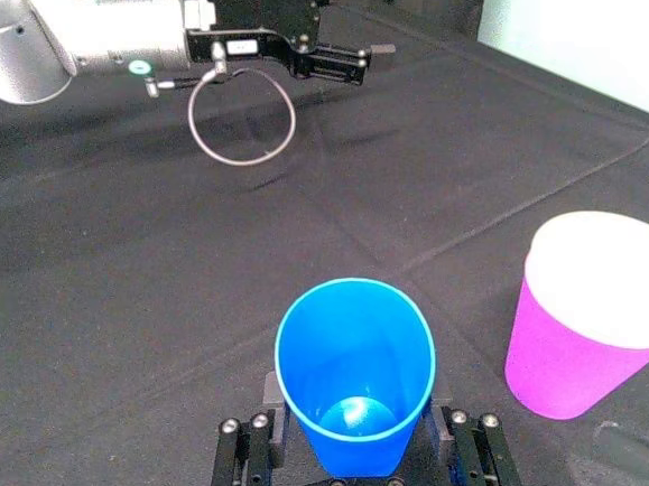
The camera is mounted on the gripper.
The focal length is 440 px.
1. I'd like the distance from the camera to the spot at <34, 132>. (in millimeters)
approximately 467 mm
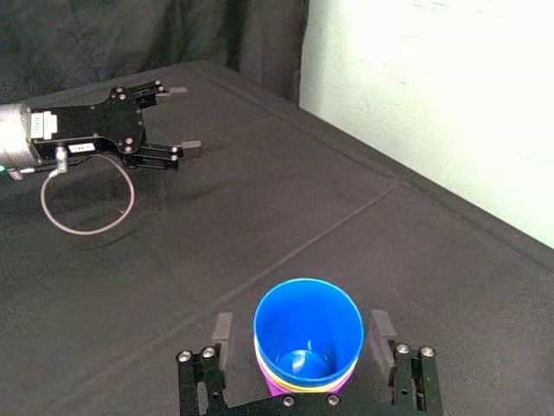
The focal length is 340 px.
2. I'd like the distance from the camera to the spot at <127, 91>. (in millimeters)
approximately 354 mm
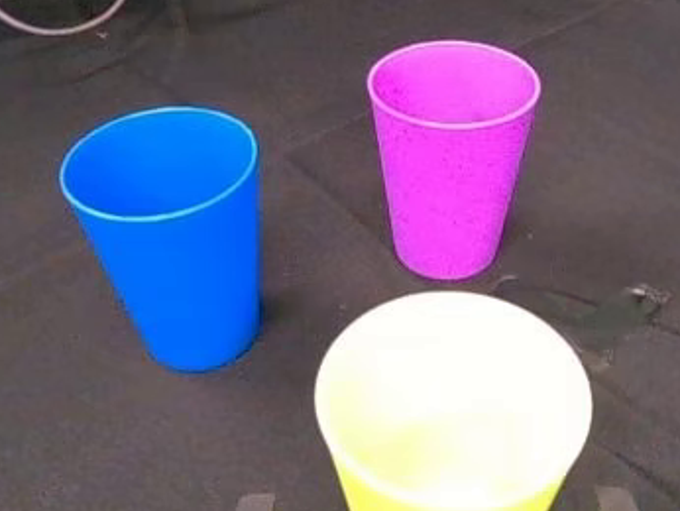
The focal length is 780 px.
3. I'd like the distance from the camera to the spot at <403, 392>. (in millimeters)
approximately 211 mm
